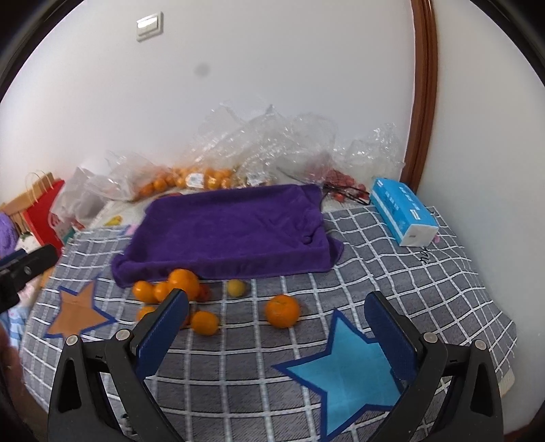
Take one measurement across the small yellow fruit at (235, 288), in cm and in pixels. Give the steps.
True span: about 2.8 cm
Endpoints: (226, 289), (247, 287)
Apparent span = sqrt((247 - 226)^2 + (289 - 287)^2) = 21 px
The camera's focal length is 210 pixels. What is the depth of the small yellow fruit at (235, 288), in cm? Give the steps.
Distance from the camera = focal length * true span / apparent span = 210 * 2.8 / 21 = 28.0 cm
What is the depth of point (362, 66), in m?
0.403
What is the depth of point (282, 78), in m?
0.435
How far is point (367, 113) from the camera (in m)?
0.491
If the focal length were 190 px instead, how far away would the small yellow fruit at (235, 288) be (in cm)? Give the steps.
Distance from the camera = focal length * true span / apparent span = 190 * 2.8 / 21 = 25.3 cm
